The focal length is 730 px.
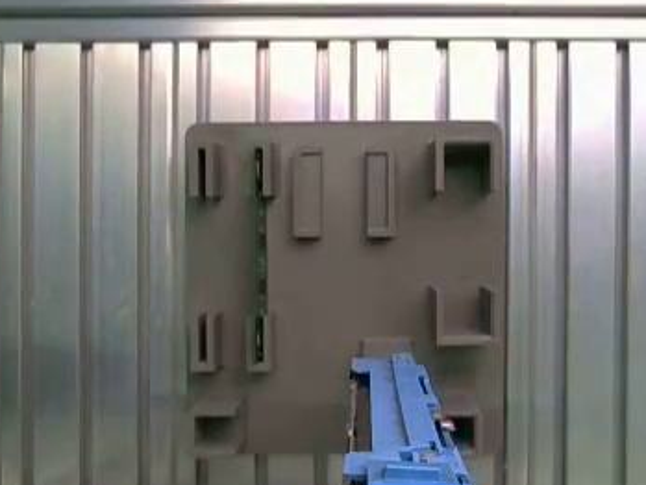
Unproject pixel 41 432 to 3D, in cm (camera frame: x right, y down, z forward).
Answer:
(-19.0, 12.8, 50.5)

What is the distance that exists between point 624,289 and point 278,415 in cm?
24.4

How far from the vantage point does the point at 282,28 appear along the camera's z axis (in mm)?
485

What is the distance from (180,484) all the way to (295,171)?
0.22 m

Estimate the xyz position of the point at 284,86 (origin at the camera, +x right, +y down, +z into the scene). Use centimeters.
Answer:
(-2.5, -10.4, 48.7)

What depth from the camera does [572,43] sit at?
47.6 cm

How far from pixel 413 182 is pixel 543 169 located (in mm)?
88

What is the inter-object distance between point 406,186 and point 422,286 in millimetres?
66

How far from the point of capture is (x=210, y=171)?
46.2 cm

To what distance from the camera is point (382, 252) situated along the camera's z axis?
47.5 cm

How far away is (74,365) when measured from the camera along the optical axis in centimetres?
50.2

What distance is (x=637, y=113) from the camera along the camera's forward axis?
47.5 centimetres

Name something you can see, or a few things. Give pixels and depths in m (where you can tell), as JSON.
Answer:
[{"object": "disk", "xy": [404, 439]}, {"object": "plate", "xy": [337, 291], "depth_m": 0.478}]

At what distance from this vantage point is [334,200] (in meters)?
0.47

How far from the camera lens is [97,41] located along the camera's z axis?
1.623ft
